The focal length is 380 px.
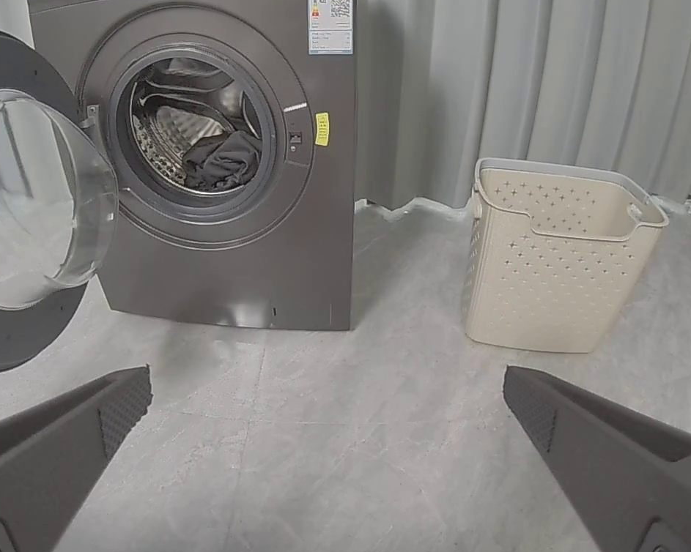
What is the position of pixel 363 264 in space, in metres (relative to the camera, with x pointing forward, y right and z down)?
(1.115, 0.051, -0.032)

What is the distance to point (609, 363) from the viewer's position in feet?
2.644

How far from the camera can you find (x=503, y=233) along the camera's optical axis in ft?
2.257

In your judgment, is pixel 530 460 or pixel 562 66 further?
pixel 562 66

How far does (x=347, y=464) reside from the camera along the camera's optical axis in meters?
0.664

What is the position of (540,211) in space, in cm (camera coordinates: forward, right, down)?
(87.9, 48.1, -14.0)

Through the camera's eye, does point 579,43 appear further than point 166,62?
Yes

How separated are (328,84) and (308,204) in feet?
0.729

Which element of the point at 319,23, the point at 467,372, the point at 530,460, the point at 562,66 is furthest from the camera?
the point at 562,66

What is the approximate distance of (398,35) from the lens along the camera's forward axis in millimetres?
962

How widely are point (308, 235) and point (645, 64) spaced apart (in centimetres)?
131.2

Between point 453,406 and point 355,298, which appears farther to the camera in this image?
point 355,298

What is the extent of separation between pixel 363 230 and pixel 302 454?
761 mm

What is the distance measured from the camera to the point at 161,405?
72.7cm

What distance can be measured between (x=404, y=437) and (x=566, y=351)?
42.6 cm

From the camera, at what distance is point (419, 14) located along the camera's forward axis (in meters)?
0.932

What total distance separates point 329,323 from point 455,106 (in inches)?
31.45

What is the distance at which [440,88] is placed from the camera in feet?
3.601

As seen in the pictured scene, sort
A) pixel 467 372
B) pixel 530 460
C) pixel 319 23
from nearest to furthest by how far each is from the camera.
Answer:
pixel 319 23
pixel 530 460
pixel 467 372

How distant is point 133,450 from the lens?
644 millimetres

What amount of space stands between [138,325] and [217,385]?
28.8cm

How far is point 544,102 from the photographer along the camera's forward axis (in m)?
1.107

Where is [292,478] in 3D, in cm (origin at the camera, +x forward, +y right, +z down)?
(64.1, -8.6, 35.3)
